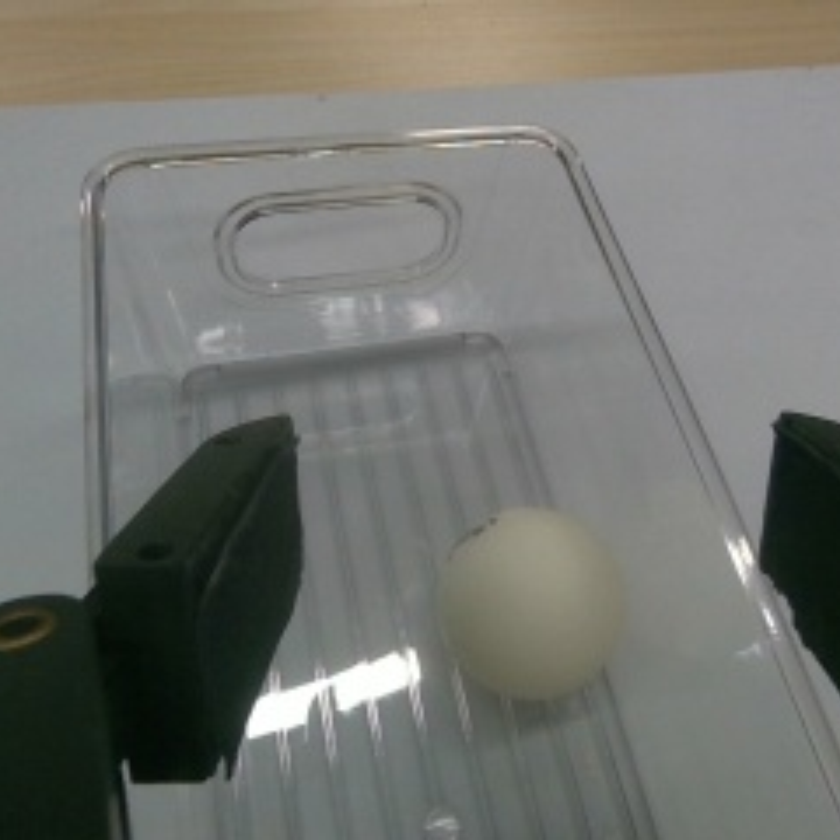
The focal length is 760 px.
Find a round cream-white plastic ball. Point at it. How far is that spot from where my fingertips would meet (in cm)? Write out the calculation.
Where the fingertips would meet: at (523, 470), depth ~ 11.4 cm
Round cream-white plastic ball: at (526, 582), depth ~ 15.3 cm
Forward = object depth - fingertip depth = 15.3 - 11.4 = 3.9 cm
Right of the fingertips ~ 0.4 cm
Down from the fingertips ~ 2.5 cm
Distance = sqrt(forward**2 + right**2 + down**2) = sqrt(3.9**2 + 0.4**2 + 2.5**2) = 4.6 cm
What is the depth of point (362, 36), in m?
0.321
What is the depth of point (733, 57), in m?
0.341
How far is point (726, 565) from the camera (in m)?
0.201
